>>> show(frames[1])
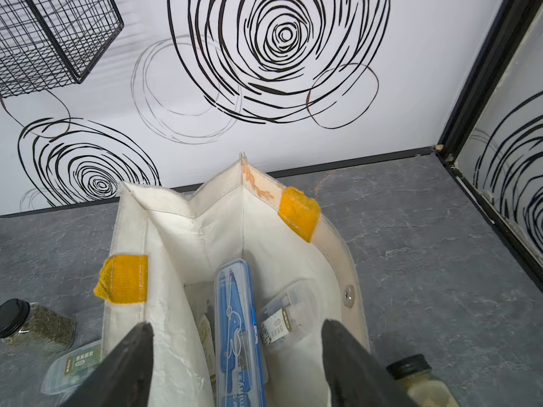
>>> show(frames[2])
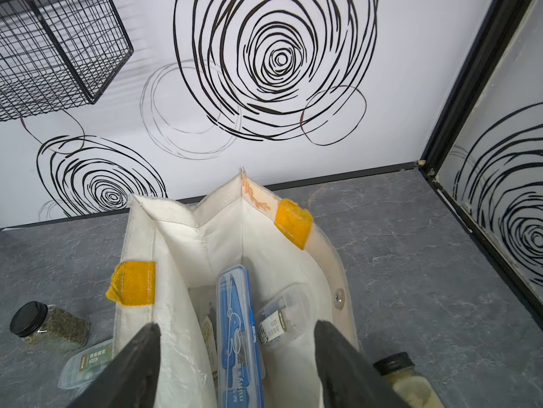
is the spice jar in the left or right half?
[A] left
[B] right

A

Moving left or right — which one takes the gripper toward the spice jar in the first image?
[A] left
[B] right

A

